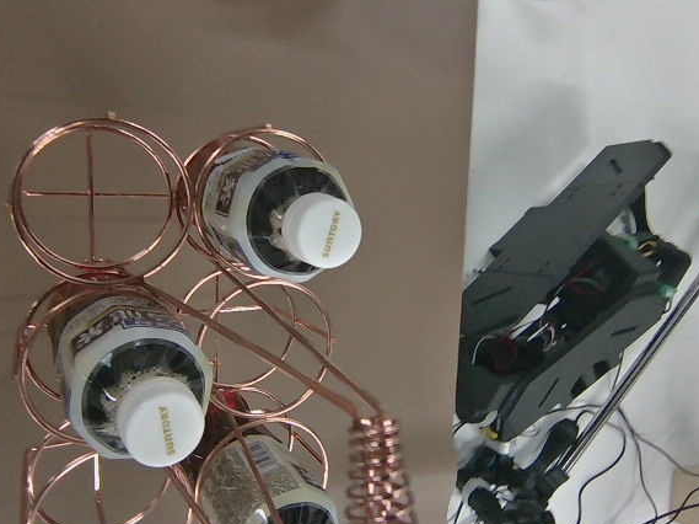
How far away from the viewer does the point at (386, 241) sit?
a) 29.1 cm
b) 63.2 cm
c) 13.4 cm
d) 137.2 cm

b

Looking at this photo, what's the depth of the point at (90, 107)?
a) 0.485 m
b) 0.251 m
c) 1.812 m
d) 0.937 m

a

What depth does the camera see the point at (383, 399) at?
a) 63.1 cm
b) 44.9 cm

a

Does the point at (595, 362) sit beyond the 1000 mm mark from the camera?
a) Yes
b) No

b

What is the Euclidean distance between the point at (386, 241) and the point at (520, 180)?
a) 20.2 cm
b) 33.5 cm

b

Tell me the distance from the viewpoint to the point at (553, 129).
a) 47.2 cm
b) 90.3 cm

b

